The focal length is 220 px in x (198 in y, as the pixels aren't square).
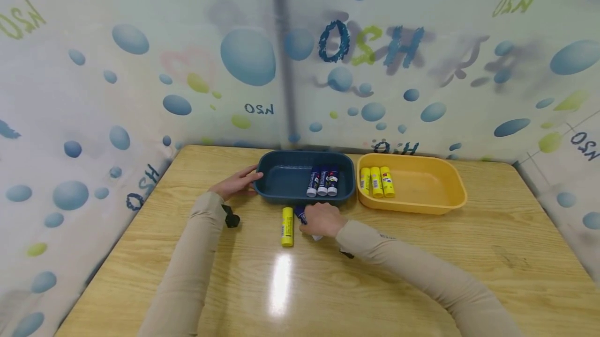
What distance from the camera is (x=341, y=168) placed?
0.623 meters

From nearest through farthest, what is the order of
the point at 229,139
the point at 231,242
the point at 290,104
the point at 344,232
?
the point at 344,232 → the point at 231,242 → the point at 290,104 → the point at 229,139

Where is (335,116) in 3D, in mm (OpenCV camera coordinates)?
(83, -156, 600)

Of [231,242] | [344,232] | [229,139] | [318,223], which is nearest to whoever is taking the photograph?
[344,232]

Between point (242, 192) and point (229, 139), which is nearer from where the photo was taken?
point (242, 192)

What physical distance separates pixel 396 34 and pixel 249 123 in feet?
1.364

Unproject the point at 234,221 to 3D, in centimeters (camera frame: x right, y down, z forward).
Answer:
(-15.6, 13.2, 49.8)

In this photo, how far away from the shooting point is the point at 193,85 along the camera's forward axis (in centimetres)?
54.4

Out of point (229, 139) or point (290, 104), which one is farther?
point (229, 139)

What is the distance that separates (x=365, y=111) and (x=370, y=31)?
19.7 cm

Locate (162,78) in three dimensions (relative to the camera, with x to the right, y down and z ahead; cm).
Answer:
(-33.6, -23.5, 52.6)

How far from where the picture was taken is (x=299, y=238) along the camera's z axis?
1.658 ft

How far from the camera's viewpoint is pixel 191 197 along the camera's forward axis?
59.4cm

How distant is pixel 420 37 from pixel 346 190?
0.389 metres

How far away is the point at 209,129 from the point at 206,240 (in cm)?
39.9

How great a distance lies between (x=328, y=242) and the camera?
0.496m

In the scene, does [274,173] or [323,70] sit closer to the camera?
[323,70]

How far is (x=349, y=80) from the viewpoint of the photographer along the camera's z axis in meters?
0.517

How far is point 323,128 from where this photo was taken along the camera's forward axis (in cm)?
64.0

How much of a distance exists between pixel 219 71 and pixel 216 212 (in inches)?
13.75

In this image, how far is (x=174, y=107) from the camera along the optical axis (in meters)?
0.594

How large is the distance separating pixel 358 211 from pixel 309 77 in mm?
375

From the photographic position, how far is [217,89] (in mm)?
547
